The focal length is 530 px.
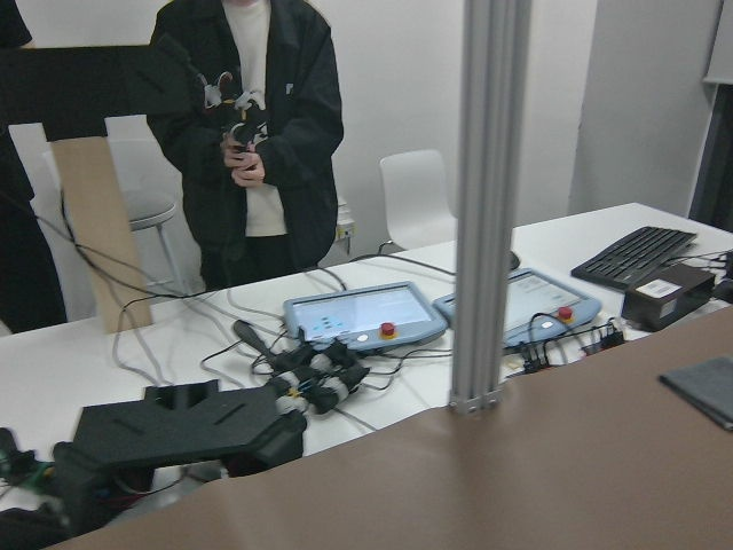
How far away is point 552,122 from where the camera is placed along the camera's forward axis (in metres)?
2.47

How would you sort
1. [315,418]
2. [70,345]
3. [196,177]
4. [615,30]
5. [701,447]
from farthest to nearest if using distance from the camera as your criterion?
[615,30] → [196,177] → [70,345] → [315,418] → [701,447]

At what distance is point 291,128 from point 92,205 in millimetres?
597

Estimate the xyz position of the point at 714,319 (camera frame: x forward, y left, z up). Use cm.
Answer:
(90.5, -59.2, -7.0)

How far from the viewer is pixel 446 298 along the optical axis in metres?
1.15

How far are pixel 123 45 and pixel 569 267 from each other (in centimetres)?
108.8

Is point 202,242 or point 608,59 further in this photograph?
point 608,59

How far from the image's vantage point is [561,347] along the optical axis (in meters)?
1.00

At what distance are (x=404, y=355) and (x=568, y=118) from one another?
1836 mm

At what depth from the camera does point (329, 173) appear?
61.67 inches

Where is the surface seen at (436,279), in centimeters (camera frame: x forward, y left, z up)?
(127.9, -16.8, -0.2)

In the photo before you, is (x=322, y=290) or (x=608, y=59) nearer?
(x=322, y=290)

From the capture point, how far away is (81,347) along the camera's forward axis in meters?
1.05

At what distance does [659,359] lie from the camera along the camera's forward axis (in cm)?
80.4

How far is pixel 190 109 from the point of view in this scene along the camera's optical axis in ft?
3.29

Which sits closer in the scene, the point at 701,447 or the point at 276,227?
the point at 701,447

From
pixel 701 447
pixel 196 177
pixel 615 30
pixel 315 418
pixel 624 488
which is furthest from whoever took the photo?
pixel 615 30

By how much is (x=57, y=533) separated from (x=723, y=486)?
718 mm

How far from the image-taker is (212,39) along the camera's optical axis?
1.37 metres

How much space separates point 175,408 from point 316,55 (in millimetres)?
1079

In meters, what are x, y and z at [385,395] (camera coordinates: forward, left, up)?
(0.902, -0.031, -0.199)

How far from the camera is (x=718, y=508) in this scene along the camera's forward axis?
562 mm

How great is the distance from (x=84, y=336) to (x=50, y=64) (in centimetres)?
51.9
